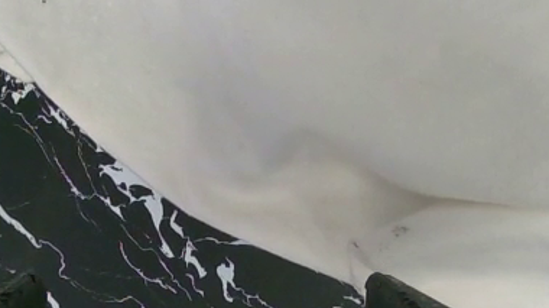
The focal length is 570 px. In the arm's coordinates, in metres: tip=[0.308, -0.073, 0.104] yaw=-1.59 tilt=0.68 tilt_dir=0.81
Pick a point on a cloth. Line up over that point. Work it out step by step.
Cloth: pixel (335, 52)
Going straight down, the gripper lands at: (311, 190)
Offset right in the image ~ 0.005 m
Offset up in the image ~ 0.051 m
Image right, in the arm's axes = (cos(yaw), sin(yaw)) = (cos(-1.59), sin(-1.59)) = (-0.019, -1.000)
Image up, in the arm's axes = (-sin(yaw), cos(yaw)) = (1.000, -0.019)
Move = offset right * image right + offset up * image up = 0.005 * (-0.019, -1.000) + 0.051 * (1.000, -0.019) = (0.051, -0.006) m
Goal = tip + move = (0.308, -0.073) + (0.051, -0.006) = (0.359, -0.079) m
Distance to move = sqrt(0.051**2 + (-0.006)**2) = 0.051 m
Lined up before the move (within 0.02 m)? 0.051 >= 0.02, so no
